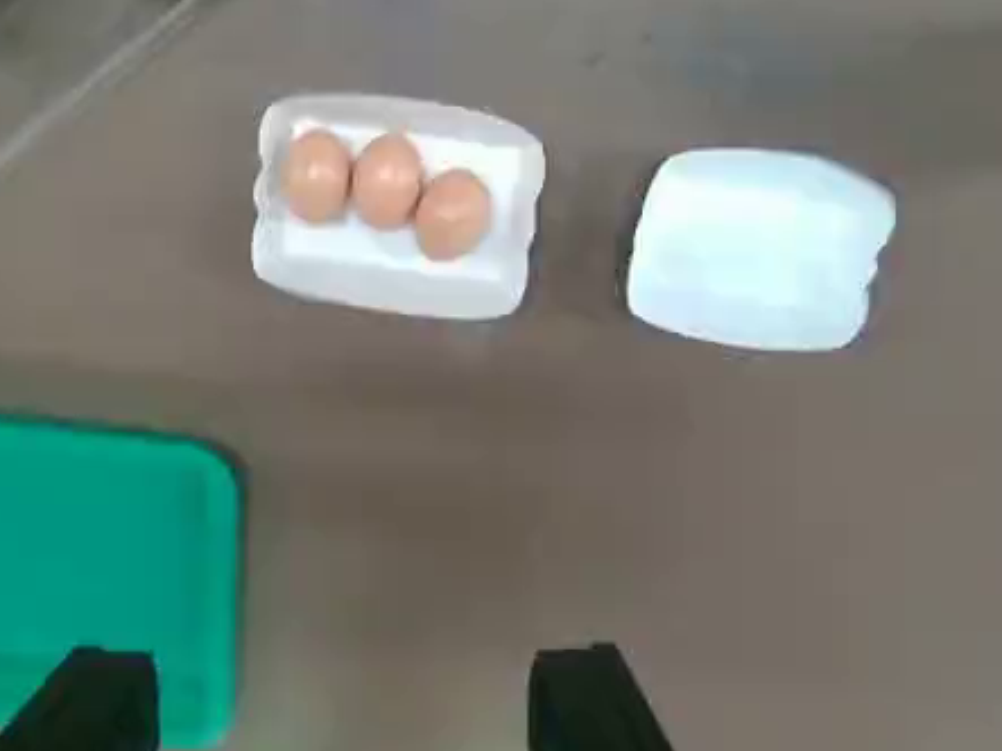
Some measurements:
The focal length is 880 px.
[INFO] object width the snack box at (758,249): 157 mm
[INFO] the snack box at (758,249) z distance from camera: 548 mm
